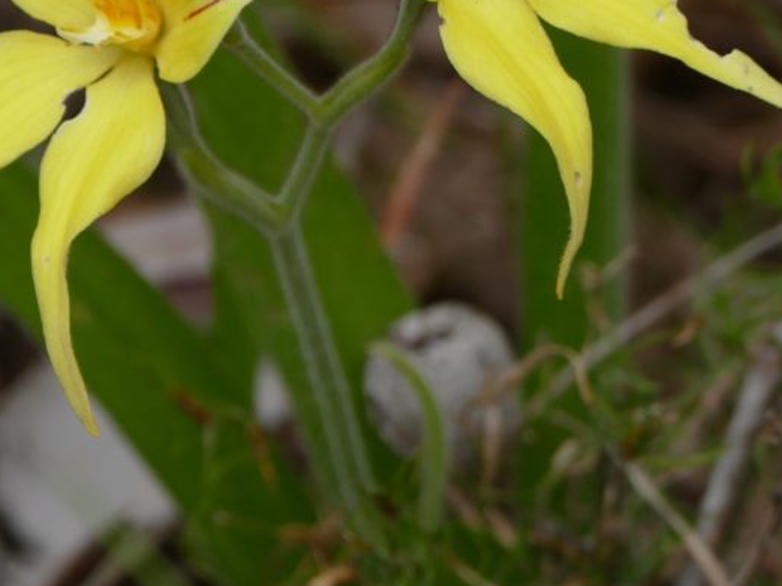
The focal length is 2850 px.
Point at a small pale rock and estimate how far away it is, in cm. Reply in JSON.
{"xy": [448, 376], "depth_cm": 27.1}
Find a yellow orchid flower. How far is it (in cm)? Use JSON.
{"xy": [69, 72], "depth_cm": 22.5}
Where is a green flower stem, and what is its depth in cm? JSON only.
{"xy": [288, 209], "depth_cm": 24.1}
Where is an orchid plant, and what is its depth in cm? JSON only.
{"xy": [189, 12], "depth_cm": 22.0}
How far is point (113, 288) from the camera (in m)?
0.268
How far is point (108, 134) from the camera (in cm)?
21.9
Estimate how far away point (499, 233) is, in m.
0.361
